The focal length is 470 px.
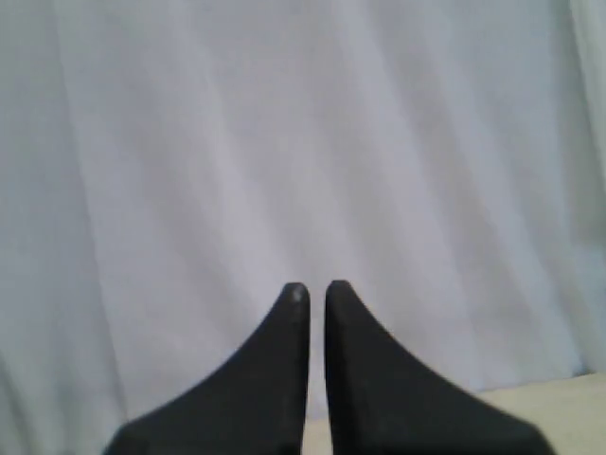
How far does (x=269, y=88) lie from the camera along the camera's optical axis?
63.7cm

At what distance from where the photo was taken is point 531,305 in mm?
643

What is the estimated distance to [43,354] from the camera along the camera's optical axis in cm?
72.1

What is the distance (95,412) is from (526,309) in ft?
2.151

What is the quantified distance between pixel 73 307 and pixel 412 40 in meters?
0.615

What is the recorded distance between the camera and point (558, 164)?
623 millimetres

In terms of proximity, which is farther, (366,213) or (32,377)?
(32,377)

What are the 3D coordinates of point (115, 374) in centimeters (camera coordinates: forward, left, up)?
(71.1, 28.3, -25.0)

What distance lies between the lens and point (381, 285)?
2.169 feet

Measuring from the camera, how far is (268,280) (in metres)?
0.674

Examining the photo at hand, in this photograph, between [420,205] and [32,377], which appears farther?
[32,377]

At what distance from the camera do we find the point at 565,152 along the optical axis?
620mm

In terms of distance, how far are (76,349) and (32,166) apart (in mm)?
280

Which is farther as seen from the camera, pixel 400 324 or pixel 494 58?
pixel 400 324

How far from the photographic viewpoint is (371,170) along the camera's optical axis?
63.8 centimetres

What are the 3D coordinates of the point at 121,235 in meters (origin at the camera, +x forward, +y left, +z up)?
(0.680, 0.262, -0.038)

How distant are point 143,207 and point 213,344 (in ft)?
0.736

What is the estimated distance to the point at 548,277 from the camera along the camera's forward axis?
638 mm

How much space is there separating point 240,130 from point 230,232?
145 mm

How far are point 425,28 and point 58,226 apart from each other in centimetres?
58.2

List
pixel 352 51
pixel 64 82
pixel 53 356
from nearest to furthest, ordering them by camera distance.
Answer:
pixel 352 51 < pixel 64 82 < pixel 53 356

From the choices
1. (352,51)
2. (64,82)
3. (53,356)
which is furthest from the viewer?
(53,356)

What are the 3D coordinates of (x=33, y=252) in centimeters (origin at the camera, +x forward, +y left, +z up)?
(70.0, 39.9, -6.4)
